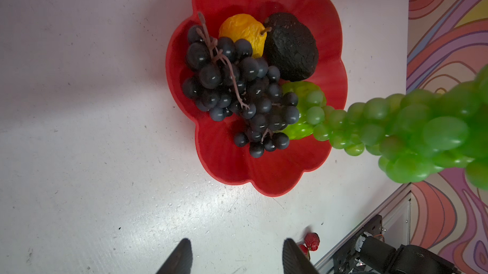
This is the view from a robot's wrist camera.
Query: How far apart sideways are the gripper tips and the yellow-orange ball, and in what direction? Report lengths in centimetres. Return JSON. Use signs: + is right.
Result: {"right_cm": 0.9}
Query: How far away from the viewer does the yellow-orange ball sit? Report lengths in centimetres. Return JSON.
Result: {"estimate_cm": 17.5}
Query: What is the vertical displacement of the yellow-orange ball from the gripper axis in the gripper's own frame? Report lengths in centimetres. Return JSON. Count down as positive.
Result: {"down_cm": -10.4}
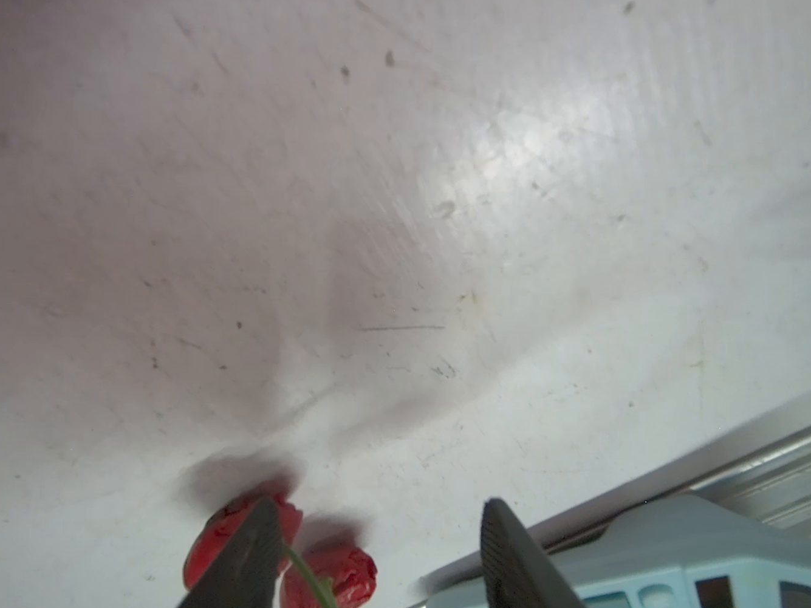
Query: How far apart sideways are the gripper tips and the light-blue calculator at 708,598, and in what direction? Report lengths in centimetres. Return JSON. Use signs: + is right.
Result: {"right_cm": 11.1}
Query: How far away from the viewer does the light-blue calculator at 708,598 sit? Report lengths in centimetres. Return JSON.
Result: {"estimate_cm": 13.6}
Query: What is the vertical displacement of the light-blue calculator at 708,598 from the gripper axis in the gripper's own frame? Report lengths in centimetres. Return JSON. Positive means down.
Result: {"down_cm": 5.8}
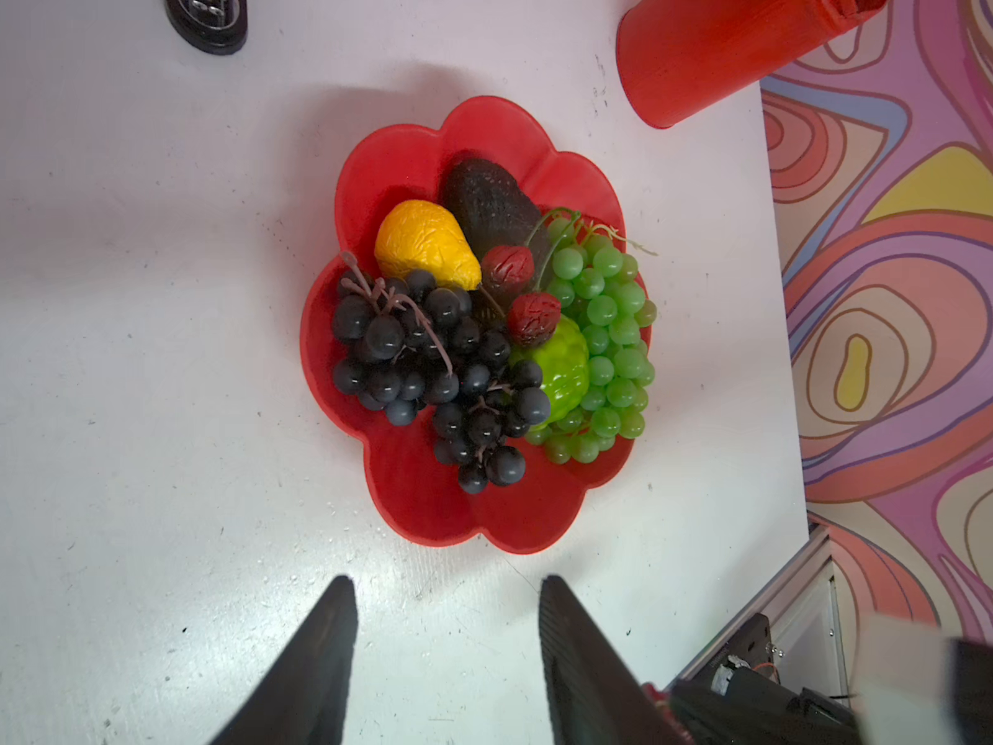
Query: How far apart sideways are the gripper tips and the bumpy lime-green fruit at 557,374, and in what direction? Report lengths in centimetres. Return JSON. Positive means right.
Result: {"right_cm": 6.7}
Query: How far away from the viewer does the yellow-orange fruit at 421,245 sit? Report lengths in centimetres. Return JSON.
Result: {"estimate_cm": 21.9}
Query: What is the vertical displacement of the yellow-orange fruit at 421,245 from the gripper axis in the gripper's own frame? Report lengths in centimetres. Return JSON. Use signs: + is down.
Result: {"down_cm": -4.3}
